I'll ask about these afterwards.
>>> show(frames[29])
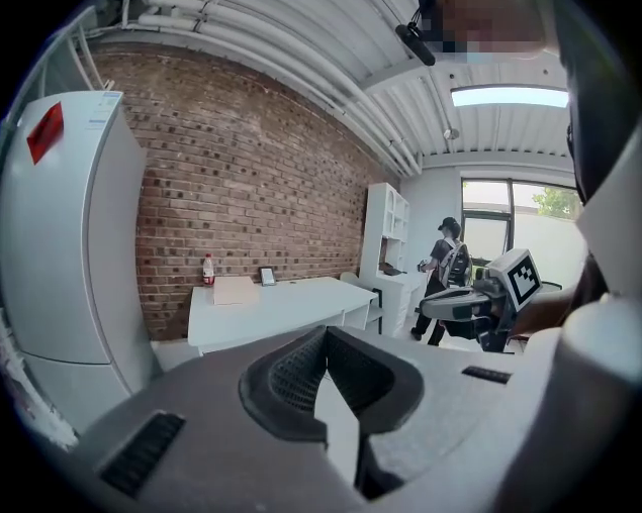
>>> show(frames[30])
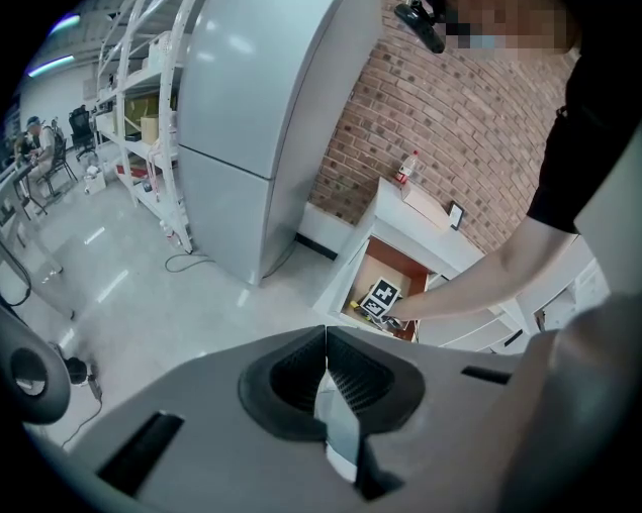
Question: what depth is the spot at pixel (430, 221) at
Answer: Depth: 23.2 inches.

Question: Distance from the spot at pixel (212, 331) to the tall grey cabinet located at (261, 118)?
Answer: It comes to 36.5 inches.

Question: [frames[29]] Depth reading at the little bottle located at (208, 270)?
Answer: Looks like 33.1 inches.

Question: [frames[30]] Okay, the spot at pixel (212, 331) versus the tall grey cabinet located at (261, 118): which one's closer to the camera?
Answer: That's the tall grey cabinet located at (261, 118).

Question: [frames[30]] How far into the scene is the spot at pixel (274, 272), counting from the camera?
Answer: The spot at pixel (274, 272) sits about 39.9 inches away.

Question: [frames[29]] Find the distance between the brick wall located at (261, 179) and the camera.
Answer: About 40.7 inches from the camera.

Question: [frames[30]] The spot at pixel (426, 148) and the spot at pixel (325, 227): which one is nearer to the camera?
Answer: The spot at pixel (426, 148), it seems.

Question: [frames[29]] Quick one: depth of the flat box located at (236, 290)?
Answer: 31.2 inches.

